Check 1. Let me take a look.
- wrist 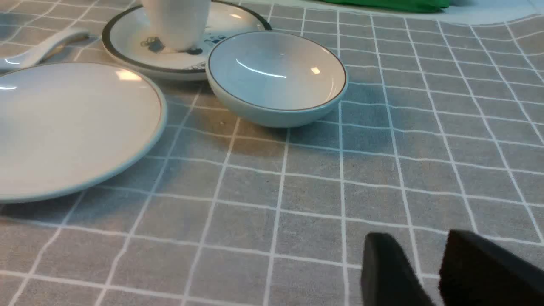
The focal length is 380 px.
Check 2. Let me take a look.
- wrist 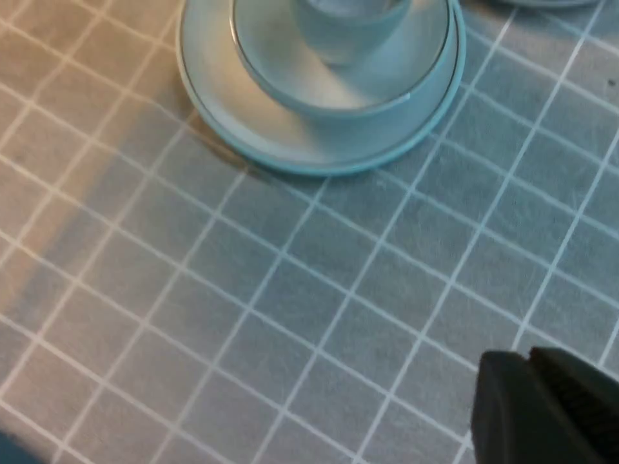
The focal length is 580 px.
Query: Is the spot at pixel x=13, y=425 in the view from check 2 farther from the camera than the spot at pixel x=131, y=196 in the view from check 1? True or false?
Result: true
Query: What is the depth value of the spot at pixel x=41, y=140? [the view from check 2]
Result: 37.6 cm
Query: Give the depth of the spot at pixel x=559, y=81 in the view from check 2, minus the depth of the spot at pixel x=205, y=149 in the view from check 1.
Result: 6.1 cm
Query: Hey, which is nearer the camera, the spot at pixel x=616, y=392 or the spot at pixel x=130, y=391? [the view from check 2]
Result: the spot at pixel x=616, y=392
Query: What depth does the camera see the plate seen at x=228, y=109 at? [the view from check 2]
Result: 36.9 cm
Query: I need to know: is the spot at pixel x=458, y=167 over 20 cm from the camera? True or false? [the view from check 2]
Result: true
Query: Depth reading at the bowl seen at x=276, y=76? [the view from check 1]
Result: 39.2 cm
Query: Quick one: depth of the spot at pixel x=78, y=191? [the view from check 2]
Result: 36.7 cm
